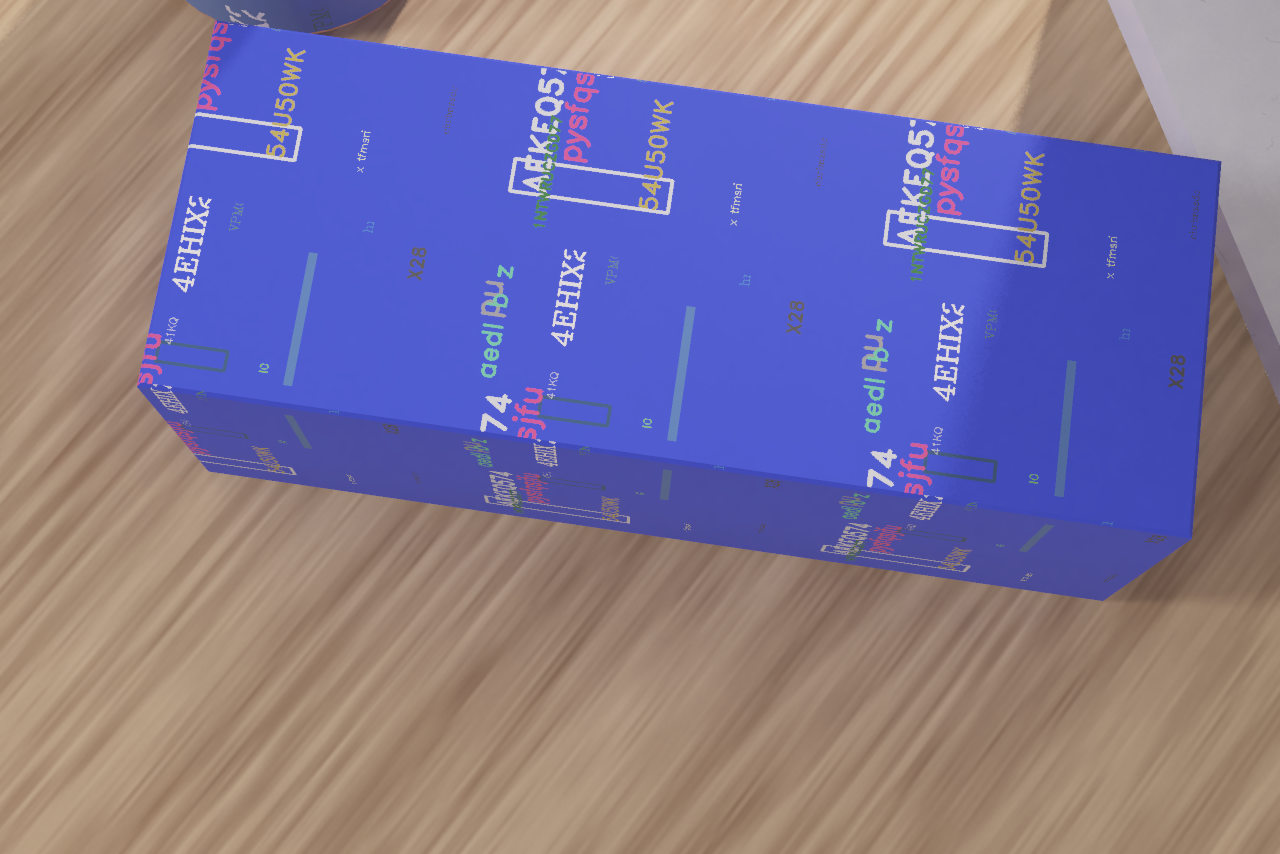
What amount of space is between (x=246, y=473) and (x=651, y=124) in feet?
0.410

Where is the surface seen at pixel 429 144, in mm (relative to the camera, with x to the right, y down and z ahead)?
(-41, -56, 399)

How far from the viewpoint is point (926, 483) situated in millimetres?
383

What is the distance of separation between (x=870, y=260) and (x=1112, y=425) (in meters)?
0.056

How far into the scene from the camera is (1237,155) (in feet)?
1.525

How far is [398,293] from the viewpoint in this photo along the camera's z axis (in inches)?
15.40

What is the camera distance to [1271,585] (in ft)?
1.488

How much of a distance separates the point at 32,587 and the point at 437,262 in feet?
0.426

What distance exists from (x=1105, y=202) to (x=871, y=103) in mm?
96

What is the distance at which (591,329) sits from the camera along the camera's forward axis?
39.0 cm

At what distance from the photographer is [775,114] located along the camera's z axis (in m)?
0.401

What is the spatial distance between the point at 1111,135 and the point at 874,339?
123mm

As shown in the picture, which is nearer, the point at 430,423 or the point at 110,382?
the point at 430,423

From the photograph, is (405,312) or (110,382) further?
(110,382)

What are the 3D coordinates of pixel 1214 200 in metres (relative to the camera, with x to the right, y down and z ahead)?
(0.113, -0.044, 0.398)

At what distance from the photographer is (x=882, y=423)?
0.386m

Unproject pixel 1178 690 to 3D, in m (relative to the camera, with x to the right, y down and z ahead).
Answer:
(0.119, 0.058, 0.447)

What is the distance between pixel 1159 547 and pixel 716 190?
110 millimetres

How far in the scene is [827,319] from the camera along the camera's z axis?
0.391 meters

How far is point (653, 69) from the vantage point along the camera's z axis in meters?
0.482
